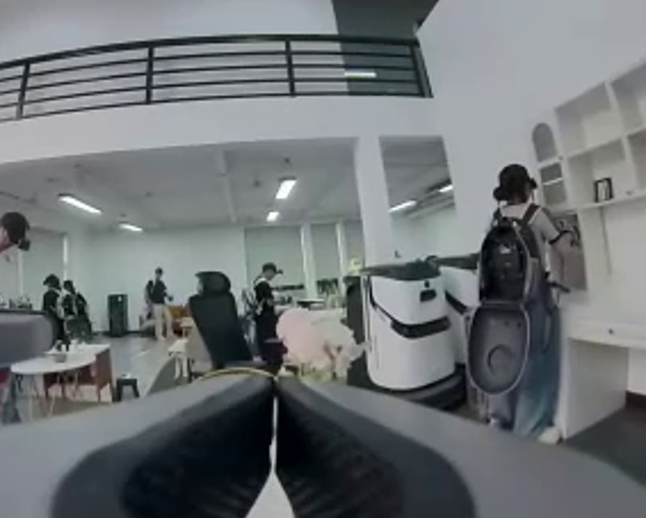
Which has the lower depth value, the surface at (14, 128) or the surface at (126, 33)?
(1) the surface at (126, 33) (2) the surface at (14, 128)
2
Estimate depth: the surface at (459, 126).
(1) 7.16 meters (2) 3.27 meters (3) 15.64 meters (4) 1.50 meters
2
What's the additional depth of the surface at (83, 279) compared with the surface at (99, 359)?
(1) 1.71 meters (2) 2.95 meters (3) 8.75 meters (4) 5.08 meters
2
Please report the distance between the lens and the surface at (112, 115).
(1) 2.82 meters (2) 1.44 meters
1
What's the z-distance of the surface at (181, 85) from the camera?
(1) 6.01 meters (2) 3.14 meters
2
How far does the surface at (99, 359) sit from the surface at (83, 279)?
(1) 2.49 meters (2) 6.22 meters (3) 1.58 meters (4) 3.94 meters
4
